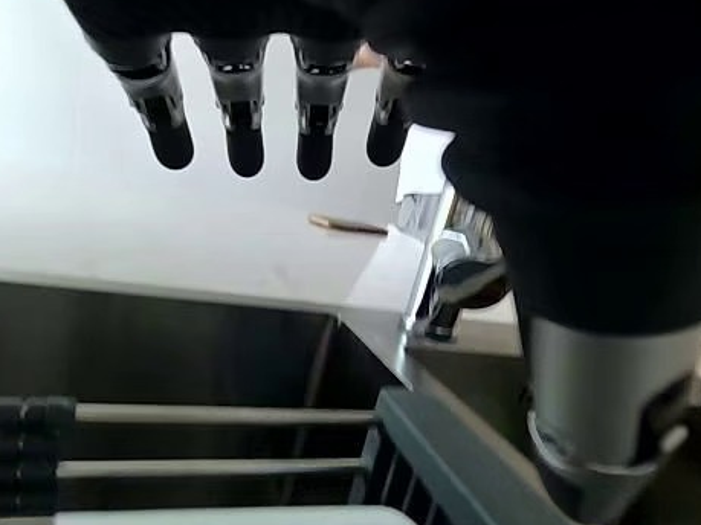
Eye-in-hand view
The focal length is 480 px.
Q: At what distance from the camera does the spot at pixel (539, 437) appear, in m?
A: Somewhere near 0.083 m.
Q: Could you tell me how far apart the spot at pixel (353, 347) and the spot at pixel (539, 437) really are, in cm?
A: 25.0 cm
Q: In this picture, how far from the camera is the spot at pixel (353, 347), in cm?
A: Approximately 33.0 cm.
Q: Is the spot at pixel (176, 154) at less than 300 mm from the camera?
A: yes
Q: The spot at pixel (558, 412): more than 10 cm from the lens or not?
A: no
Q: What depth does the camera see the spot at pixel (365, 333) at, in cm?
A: I'd say 33.3 cm.
